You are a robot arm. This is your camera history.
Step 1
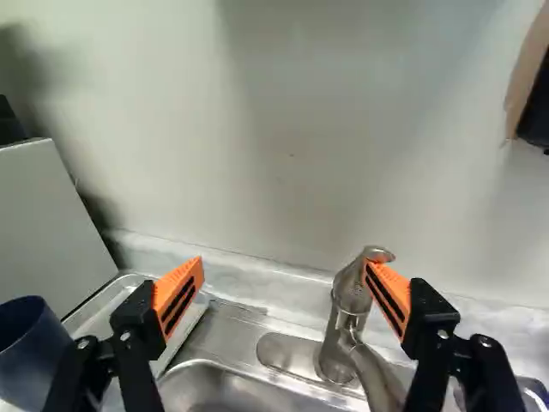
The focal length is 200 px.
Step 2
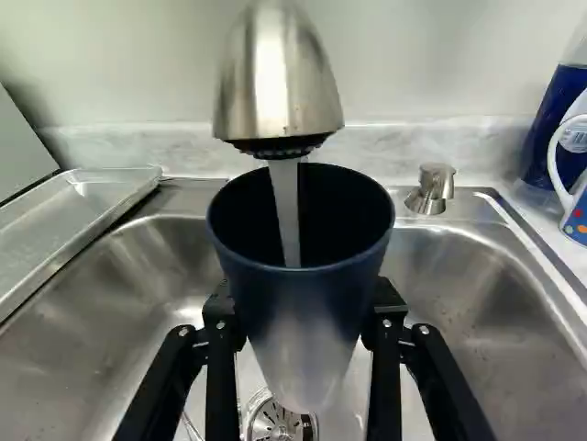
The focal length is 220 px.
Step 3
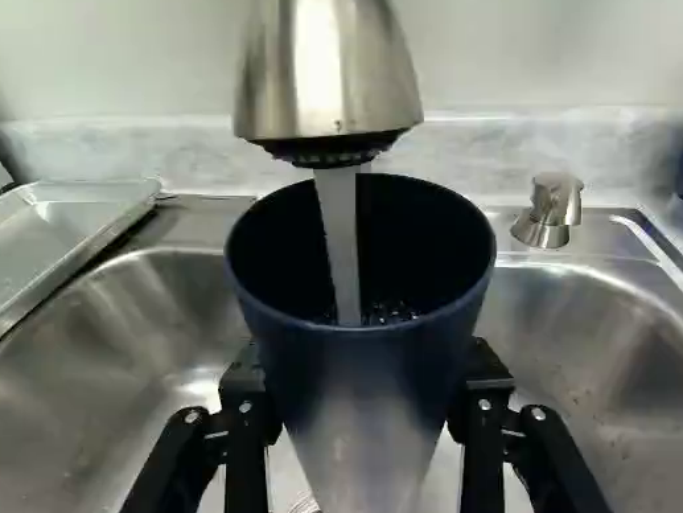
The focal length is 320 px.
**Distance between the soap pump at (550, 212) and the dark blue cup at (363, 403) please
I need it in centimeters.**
around 28 cm

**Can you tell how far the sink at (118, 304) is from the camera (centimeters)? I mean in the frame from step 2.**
around 32 cm

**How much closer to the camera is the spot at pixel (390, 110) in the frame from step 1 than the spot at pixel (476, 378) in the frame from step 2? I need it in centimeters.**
4 cm

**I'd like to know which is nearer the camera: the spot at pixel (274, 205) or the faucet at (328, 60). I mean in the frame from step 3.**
the faucet at (328, 60)

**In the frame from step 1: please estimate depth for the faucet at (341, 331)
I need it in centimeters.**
around 24 cm

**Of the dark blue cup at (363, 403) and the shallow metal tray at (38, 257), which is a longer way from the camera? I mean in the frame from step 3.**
the shallow metal tray

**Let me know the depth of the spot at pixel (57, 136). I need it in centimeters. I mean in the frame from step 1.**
around 40 cm

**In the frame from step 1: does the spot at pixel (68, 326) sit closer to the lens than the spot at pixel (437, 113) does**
nope

